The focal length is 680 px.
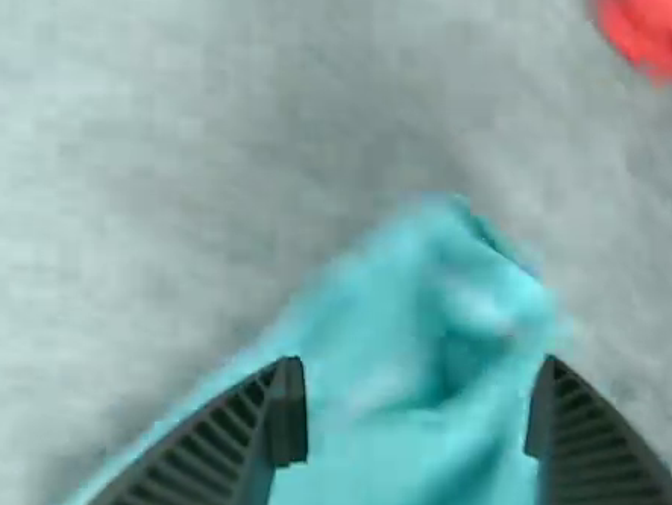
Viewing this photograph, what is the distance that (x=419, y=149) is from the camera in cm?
21.2

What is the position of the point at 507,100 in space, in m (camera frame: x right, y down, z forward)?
(0.053, -0.047, 0.212)

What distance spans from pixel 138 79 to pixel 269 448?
0.144 meters

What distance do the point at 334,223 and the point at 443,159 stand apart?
3.9 centimetres

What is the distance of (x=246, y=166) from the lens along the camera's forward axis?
214 millimetres

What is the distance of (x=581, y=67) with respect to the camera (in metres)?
0.212

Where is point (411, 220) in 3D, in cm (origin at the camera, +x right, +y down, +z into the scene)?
(2.3, -1.0, 21.1)

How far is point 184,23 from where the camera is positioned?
0.217 metres

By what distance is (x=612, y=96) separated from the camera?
211 mm

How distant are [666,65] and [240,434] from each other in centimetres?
16.6

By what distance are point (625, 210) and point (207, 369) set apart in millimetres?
137

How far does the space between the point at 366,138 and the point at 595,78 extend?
2.86 inches

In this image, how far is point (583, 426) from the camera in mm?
104

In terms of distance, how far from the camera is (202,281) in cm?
21.2

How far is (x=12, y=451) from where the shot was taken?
0.689 feet

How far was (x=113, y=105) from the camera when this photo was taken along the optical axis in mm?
217

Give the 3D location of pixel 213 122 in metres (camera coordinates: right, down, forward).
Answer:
(-0.038, -0.041, 0.215)

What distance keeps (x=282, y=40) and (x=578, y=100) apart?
93 mm
